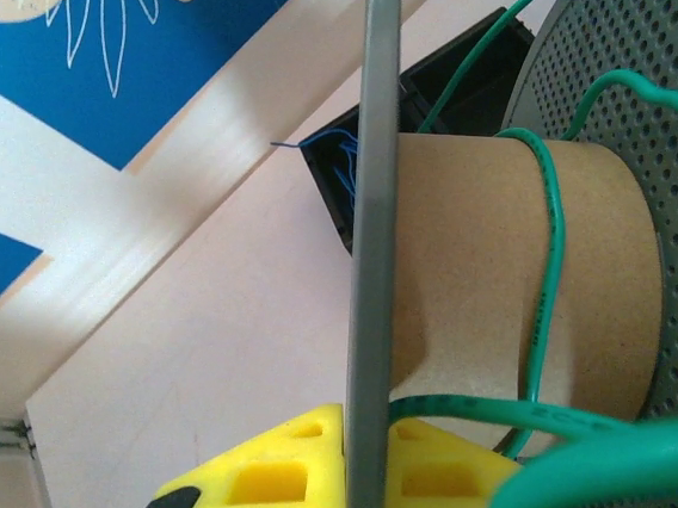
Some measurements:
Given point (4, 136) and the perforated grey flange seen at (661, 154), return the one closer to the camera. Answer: The perforated grey flange seen at (661, 154)
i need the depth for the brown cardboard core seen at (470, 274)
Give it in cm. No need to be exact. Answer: 10 cm
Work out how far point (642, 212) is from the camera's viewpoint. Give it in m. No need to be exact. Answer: 0.10 m
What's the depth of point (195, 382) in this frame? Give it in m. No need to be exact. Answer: 0.53 m
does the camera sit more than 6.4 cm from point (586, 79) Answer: Yes
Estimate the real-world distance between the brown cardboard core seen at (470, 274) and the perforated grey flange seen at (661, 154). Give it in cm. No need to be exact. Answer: 5 cm
